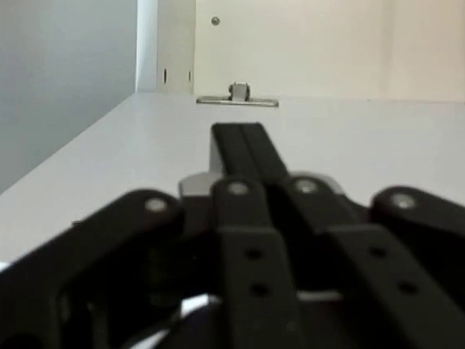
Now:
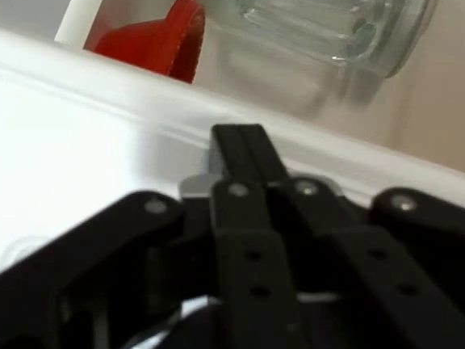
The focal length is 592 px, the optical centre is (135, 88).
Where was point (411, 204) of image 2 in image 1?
on the gripper
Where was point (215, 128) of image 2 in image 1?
on the gripper
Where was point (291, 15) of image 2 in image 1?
out of view
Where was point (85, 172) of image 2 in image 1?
out of view
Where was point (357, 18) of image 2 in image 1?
out of view
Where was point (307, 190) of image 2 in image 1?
on the gripper
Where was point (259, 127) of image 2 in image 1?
on the gripper
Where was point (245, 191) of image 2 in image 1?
on the gripper
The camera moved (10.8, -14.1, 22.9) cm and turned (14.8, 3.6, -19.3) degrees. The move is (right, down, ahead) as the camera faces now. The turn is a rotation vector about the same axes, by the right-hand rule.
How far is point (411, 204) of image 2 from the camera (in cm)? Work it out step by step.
In image 1: it moves with the camera, so can't triangulate
Depth by eye ~ 11.8 cm
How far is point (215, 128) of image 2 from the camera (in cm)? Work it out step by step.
In image 1: it moves with the camera, so can't triangulate
Depth by eye ~ 16.4 cm
